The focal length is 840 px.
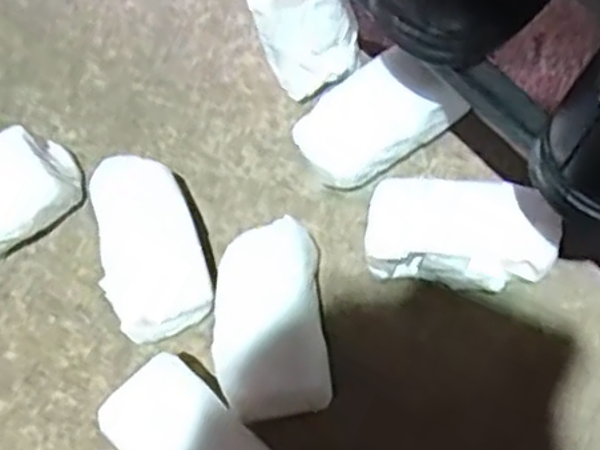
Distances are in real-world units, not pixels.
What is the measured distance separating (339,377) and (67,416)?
0.178 m

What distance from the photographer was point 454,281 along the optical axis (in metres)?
0.513

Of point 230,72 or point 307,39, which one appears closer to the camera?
point 307,39

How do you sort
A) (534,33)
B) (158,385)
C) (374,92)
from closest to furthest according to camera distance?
(158,385)
(374,92)
(534,33)

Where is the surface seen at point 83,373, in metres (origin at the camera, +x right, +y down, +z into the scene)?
(-0.140, 0.096, 0.556)

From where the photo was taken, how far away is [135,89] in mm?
622

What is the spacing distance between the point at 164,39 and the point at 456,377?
0.332m

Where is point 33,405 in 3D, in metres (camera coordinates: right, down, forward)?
(-0.170, 0.116, 0.552)

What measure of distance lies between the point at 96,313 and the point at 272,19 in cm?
22.5

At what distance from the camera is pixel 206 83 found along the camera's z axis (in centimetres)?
62.3

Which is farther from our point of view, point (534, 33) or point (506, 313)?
point (534, 33)

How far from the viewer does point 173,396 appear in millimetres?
488

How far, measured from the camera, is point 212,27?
63.7 centimetres

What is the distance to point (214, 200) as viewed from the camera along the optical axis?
0.589m

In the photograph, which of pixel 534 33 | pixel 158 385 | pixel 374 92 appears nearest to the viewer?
pixel 158 385

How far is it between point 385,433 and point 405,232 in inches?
4.71

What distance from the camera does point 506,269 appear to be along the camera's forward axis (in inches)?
20.02

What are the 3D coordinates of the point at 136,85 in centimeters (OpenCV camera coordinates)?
(-12.0, -10.2, 62.5)

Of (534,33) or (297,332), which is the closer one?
(297,332)

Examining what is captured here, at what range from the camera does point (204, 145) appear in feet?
1.978

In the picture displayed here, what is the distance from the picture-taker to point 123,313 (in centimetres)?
52.1

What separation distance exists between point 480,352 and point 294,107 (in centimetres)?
21.9

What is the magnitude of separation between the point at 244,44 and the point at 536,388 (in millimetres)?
323
